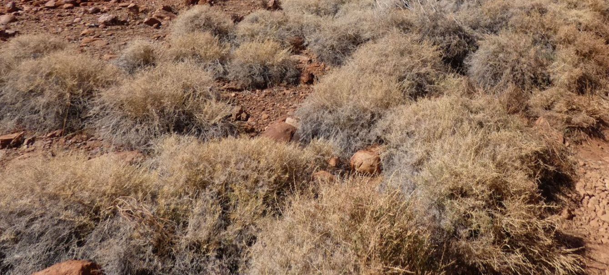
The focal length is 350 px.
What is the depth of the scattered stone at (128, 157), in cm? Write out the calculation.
Edges: (116, 156), (145, 156)
True size ≈ 26.9 cm
Apparent size = 145 − 116 = 29 px
Depth = focal length × true size ÷ apparent size = 350 × 26.9 ÷ 29 = 324.7 cm
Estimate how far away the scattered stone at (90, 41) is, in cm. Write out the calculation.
Edges: (81, 41), (99, 38)
True size ≈ 27.4 cm
Apparent size = √((99 − 81)² + (41 − 38)²) = 18 px
Depth = focal length × true size ÷ apparent size = 350 × 27.4 ÷ 18 = 532.8 cm
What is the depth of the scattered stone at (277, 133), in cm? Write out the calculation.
Edges: (266, 128), (295, 137)
True size ≈ 33.1 cm
Apparent size = √((295 − 266)² + (137 − 128)²) = 30 px
Depth = focal length × true size ÷ apparent size = 350 × 33.1 ÷ 30 = 386.2 cm
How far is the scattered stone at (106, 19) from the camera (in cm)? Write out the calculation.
Edges: (97, 19), (118, 19)
True size ≈ 35.2 cm
Apparent size = 118 − 97 = 21 px
Depth = focal length × true size ÷ apparent size = 350 × 35.2 ÷ 21 = 586.7 cm
